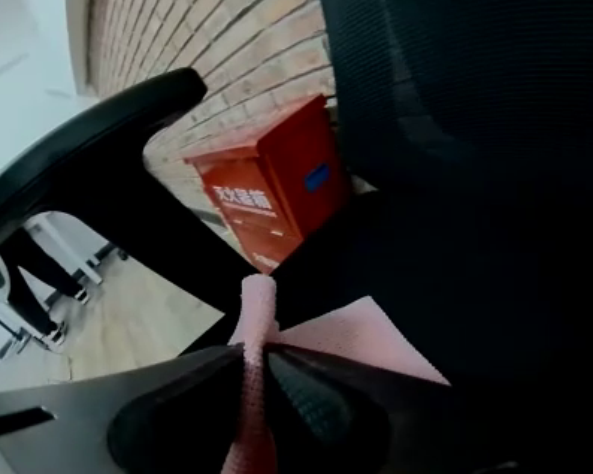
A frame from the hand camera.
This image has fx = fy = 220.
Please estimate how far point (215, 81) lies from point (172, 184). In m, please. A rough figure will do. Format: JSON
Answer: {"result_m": 1.22}
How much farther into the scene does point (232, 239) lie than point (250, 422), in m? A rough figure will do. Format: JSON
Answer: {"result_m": 1.13}
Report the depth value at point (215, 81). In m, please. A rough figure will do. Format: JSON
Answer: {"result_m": 0.56}
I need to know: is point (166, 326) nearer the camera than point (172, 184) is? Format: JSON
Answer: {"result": true}
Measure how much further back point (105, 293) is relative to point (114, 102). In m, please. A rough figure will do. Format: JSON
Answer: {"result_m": 1.18}
